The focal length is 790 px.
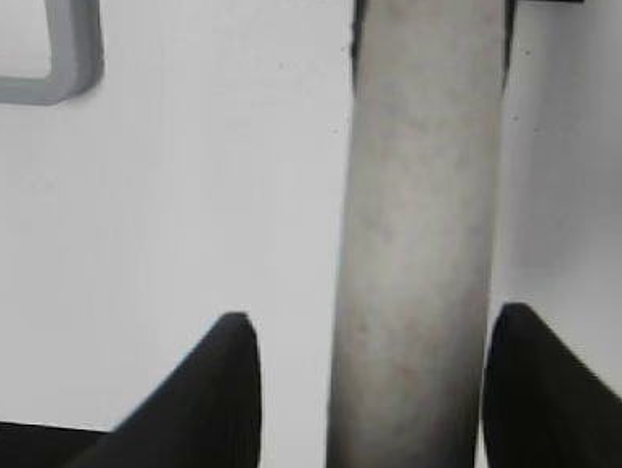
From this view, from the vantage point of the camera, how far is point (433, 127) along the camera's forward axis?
7.7 centimetres

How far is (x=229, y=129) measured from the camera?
0.766 feet

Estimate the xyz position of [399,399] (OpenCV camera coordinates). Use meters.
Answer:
(0.010, 0.018, 0.087)

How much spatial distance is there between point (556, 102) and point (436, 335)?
15.0 centimetres

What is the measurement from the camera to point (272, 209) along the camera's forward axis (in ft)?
0.797

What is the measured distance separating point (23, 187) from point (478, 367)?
197 millimetres

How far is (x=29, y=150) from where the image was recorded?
0.246 metres

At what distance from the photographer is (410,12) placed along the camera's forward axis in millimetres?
75

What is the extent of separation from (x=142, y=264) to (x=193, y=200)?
0.030m

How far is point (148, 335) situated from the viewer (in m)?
0.270

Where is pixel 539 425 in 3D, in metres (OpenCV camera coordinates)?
(0.026, 0.022, 0.090)

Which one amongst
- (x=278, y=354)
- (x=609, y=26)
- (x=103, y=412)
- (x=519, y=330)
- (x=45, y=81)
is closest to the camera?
(x=519, y=330)

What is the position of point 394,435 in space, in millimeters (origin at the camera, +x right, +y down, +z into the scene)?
(9, 22, 88)

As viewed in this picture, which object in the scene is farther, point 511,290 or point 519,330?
point 511,290

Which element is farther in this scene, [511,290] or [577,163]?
[511,290]

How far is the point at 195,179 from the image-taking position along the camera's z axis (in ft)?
0.794

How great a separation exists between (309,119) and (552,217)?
0.255ft

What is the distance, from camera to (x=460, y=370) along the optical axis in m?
0.087

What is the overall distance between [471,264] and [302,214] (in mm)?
161

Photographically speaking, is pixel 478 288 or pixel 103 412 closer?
pixel 478 288

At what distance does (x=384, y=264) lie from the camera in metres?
0.082

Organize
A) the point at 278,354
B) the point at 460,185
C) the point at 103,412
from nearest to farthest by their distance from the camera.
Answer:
the point at 460,185, the point at 278,354, the point at 103,412

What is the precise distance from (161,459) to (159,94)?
165mm
